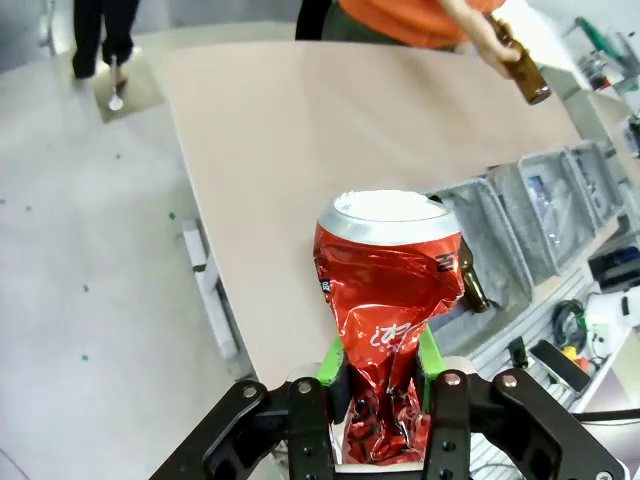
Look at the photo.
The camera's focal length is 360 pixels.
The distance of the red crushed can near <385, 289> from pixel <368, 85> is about 57 centimetres.
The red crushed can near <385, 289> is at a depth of 12 centimetres.
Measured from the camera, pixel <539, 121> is 84 centimetres away.
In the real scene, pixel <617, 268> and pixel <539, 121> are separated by 179 centimetres, point to point.
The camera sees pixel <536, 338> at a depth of 78 centimetres.
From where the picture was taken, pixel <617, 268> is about 185 centimetres away.
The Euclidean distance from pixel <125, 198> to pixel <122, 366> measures 61 centimetres.
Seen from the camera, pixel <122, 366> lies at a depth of 105 centimetres.
